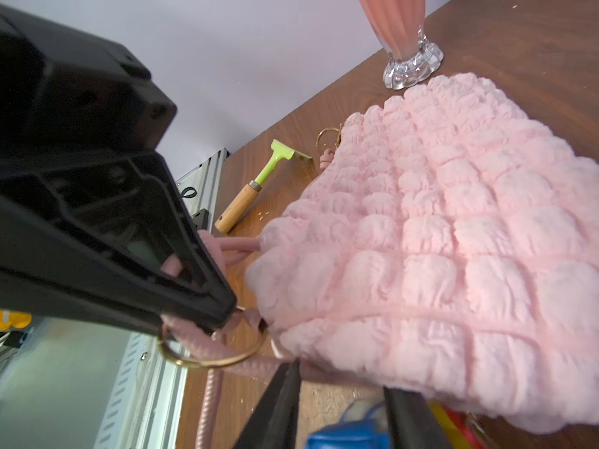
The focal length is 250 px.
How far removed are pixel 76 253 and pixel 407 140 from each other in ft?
0.612

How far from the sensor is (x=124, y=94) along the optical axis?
0.116 metres

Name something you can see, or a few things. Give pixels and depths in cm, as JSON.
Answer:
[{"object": "puffy pale-pink quilted bag", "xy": [448, 234], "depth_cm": 9.5}]

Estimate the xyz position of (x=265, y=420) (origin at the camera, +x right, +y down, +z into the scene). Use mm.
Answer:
(-8, 49, 69)

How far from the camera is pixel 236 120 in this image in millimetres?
630

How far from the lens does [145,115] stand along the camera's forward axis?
121mm

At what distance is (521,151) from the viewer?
0.379 ft

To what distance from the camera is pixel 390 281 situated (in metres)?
0.089

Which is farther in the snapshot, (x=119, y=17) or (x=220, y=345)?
(x=119, y=17)

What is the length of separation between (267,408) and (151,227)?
0.327 ft

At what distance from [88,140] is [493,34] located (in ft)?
1.637

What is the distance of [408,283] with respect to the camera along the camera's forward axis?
85 mm

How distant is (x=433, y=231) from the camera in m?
0.098

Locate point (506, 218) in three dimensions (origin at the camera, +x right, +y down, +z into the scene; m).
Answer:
(0.084, -0.002, 0.092)

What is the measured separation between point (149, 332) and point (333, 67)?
596 mm

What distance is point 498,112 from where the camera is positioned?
0.494ft

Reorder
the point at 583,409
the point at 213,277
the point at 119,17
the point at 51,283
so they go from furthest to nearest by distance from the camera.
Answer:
the point at 119,17 > the point at 213,277 > the point at 51,283 > the point at 583,409

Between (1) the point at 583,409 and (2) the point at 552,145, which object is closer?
(1) the point at 583,409
